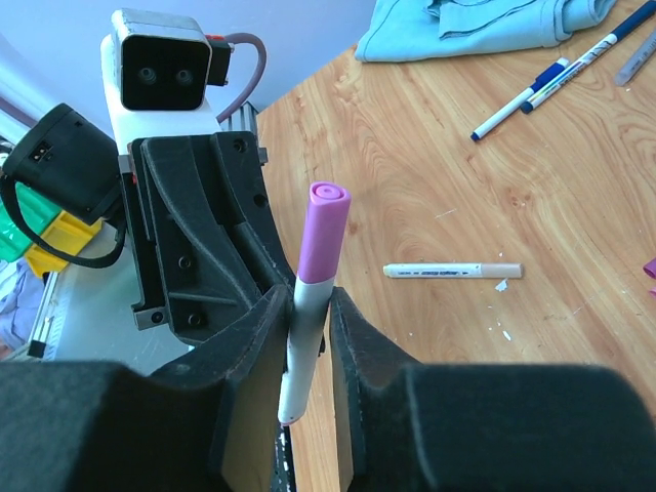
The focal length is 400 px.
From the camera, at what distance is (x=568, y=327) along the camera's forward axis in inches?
11.22

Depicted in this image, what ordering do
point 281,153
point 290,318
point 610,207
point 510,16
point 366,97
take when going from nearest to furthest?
point 290,318 → point 610,207 → point 510,16 → point 366,97 → point 281,153

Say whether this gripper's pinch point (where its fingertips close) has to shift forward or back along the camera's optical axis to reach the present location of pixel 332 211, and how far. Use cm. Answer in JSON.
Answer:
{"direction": "back", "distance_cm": 4.0}

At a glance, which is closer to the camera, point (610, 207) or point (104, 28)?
point (610, 207)

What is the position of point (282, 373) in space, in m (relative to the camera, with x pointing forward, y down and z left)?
(0.150, 0.049, 0.016)

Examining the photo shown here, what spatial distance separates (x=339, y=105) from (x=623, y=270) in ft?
1.359

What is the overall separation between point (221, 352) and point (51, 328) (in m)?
0.842

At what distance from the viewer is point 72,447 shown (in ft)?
0.108

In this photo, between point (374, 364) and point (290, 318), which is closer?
point (374, 364)

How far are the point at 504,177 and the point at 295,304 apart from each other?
0.307 metres

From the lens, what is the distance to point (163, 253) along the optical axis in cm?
19.2

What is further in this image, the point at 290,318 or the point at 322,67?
the point at 322,67

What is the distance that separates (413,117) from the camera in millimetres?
479

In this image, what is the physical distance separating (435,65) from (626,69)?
0.214 metres

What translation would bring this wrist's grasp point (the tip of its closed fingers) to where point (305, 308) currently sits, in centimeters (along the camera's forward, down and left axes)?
(-1.6, 0.2, 0.0)

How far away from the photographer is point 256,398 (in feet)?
0.309

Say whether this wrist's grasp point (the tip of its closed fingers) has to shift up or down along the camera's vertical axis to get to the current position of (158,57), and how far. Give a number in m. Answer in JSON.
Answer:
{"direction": "up", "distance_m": 0.108}

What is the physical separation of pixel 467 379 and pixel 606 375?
1.2 centimetres

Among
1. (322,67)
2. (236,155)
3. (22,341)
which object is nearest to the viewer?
(236,155)

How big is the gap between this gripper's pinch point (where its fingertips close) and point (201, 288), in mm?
71

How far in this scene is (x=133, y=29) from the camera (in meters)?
0.177

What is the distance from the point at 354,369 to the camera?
7.7cm

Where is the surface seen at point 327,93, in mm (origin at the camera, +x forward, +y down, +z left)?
(609, -229, -4)

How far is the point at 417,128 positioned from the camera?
0.467m

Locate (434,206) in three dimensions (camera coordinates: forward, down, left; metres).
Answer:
(0.400, -0.037, -0.109)

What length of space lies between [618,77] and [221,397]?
43.5 cm

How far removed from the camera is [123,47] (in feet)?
0.582
